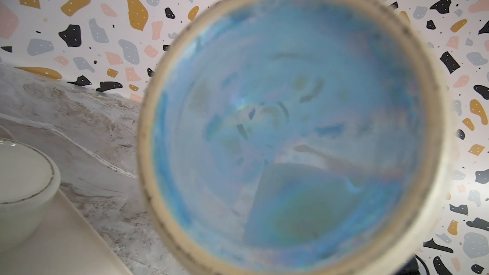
Along the approach axis only, how far from the fingertips to the white bowl at (40,175), in inches? Return JSON. Answer: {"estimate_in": 3.6}
Determine whether the white bowl at (40,175) is positioned to the right of the gripper in the frame. Return JSON. Answer: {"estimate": false}
